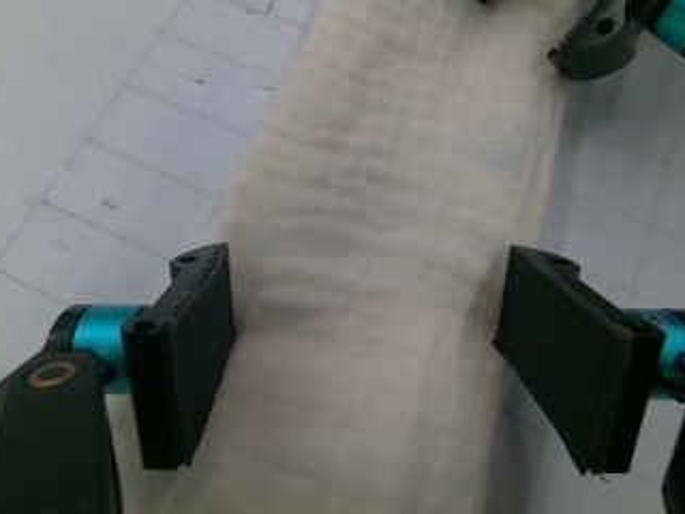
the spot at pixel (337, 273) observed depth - 9.5 cm.
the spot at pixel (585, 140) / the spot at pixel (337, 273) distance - 8.3 cm.
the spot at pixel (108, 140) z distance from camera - 12.0 cm.
